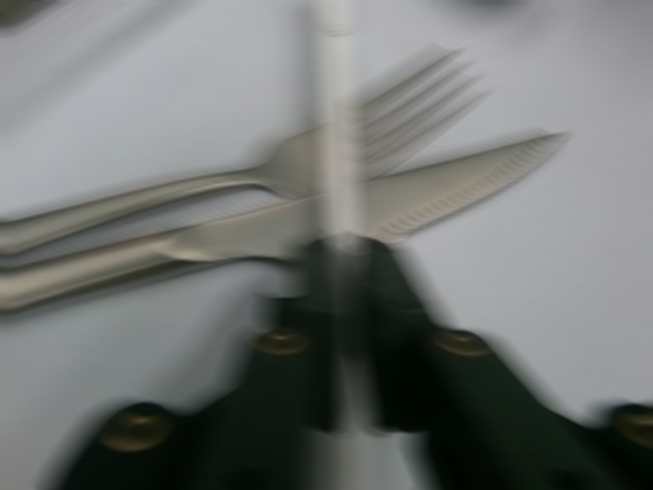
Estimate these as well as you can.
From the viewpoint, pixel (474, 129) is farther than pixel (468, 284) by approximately 25 millimeters.
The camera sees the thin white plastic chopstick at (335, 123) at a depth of 134 millimeters.
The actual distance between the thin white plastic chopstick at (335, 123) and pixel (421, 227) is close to 41 millimeters.
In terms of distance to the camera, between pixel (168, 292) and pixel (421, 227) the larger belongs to pixel (421, 227).
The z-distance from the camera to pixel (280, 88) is 142 millimeters.
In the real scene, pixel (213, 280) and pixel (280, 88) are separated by 69 millimeters, point to point.
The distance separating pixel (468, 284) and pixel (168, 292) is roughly 79 millimeters.
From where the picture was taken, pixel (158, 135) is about 126 millimeters away.
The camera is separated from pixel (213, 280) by 111 millimeters.
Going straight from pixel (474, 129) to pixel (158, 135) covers 101 millimeters.
